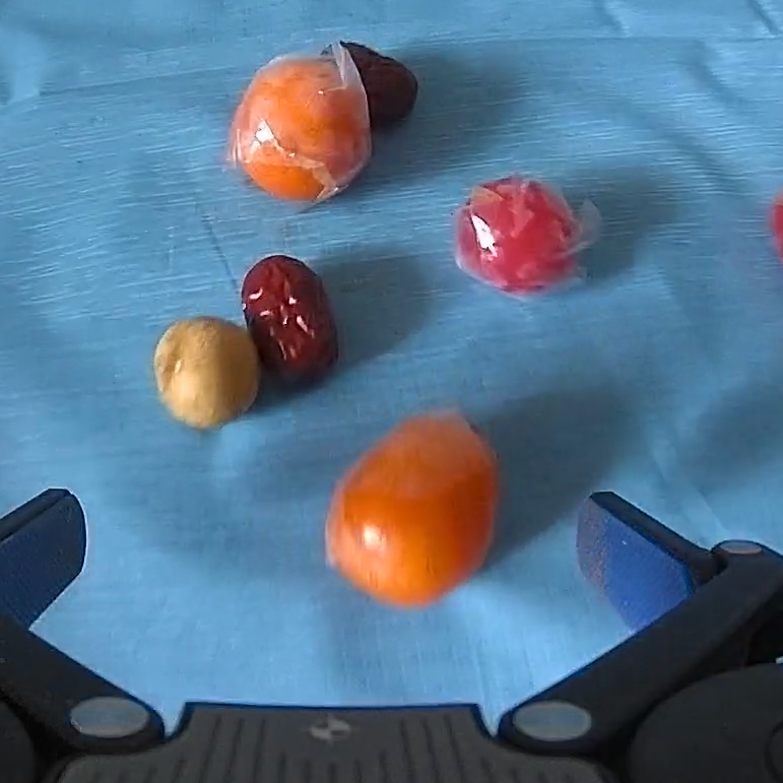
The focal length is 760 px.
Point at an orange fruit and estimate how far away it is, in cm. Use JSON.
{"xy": [409, 515], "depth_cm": 14.4}
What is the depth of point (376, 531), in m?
0.145
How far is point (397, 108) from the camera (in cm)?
21.9
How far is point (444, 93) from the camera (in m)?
0.232
